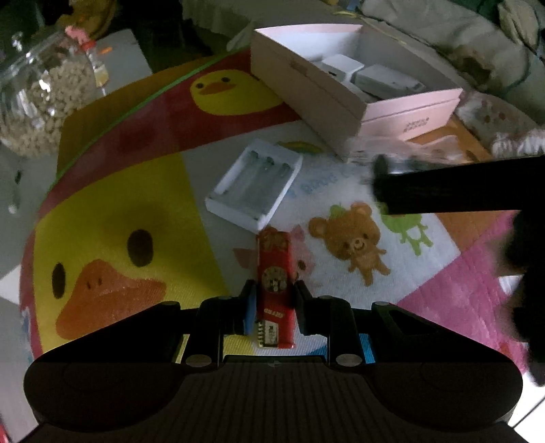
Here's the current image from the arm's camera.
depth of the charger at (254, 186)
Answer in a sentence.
Measured from the camera, the charger at (254, 186) is 196 mm away.
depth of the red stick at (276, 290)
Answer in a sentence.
Measured from the camera, the red stick at (276, 290) is 137 mm away.
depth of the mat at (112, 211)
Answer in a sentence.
Measured from the camera, the mat at (112, 211) is 188 mm away.
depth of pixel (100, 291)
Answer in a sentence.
Measured from the camera, pixel (100, 291) is 154 mm away.
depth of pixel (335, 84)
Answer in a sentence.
Measured from the camera, pixel (335, 84) is 185 mm away.
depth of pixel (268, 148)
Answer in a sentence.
Measured from the camera, pixel (268, 148) is 207 mm away.
